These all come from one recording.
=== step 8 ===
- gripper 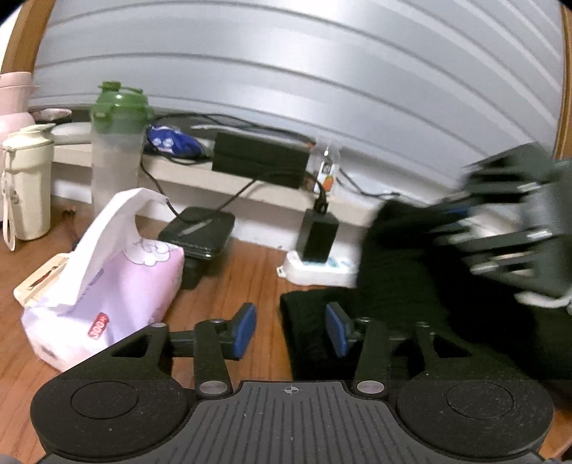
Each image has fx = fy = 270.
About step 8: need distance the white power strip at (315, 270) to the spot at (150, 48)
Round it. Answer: 50 cm
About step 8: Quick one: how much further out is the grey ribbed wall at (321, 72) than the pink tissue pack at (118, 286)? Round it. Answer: 22 cm
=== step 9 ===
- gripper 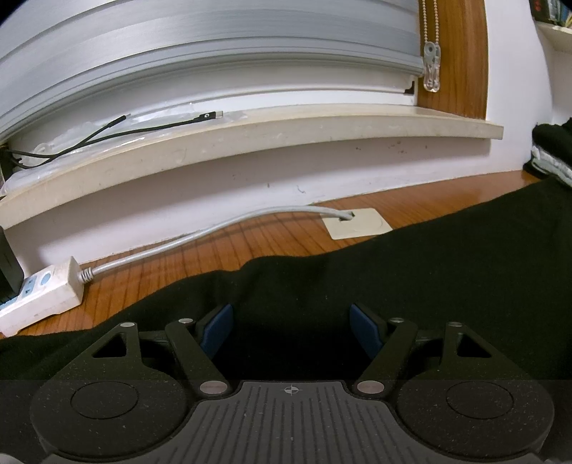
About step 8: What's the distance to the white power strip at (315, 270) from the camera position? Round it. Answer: 36 cm
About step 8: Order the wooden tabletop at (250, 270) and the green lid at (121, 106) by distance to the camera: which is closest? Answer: The green lid
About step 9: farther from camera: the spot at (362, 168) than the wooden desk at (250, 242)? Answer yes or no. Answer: Yes
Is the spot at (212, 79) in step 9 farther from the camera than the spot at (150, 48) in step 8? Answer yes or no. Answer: No
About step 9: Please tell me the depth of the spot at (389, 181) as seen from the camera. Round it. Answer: 36 cm
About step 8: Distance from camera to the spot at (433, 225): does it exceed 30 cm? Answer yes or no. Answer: No
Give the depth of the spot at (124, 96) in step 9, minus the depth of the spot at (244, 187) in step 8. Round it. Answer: -11 cm
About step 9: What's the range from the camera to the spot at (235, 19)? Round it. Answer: 23 cm
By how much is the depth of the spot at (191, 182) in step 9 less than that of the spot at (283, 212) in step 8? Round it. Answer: 16 cm
